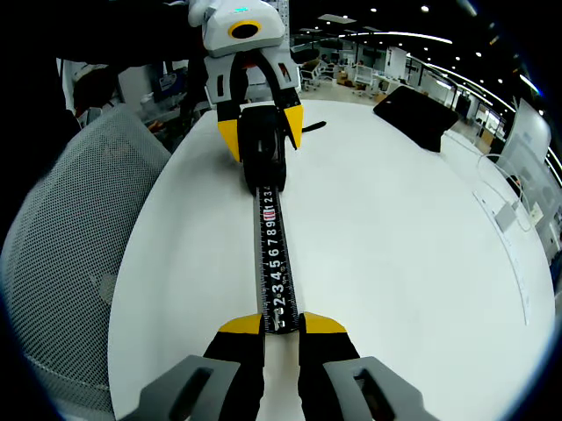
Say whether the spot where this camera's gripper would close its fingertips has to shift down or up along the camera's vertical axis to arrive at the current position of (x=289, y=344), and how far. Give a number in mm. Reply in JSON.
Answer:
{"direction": "down", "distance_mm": 25}

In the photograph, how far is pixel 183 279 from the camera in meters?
0.144

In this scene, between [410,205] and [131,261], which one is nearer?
[131,261]

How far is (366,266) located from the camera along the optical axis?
148 mm

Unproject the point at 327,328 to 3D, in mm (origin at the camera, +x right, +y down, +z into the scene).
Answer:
(23, 54, 82)

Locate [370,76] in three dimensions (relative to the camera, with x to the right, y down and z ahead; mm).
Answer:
(1874, -3156, 2756)

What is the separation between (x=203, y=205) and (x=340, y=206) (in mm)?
153

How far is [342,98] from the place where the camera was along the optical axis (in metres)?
2.569

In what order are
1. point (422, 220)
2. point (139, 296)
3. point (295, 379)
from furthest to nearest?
point (422, 220)
point (139, 296)
point (295, 379)

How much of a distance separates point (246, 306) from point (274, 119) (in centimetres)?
17.7

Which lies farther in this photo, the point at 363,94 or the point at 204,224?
the point at 363,94

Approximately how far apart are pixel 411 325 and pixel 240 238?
0.573 ft

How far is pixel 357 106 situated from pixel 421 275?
49.7 cm

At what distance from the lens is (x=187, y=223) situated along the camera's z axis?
0.605 feet

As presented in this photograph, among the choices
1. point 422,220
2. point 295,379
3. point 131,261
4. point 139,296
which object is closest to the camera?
point 295,379

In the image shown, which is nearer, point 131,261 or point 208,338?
point 208,338

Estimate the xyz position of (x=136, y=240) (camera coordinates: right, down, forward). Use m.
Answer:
(-0.174, 0.021, 0.169)

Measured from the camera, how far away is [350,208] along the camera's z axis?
190mm

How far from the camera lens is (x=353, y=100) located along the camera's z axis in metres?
2.542

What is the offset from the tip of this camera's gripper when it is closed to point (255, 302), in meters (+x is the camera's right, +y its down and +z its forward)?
(-0.025, 0.000, 0.008)

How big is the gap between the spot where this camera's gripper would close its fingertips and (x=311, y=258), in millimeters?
48

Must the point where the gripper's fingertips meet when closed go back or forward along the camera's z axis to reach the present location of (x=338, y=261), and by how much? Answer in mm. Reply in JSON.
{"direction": "forward", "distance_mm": 28}

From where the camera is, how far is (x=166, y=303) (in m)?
0.128

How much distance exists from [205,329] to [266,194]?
0.454 ft

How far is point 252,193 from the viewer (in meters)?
0.204

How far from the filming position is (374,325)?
0.381 ft

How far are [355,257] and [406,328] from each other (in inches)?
3.19
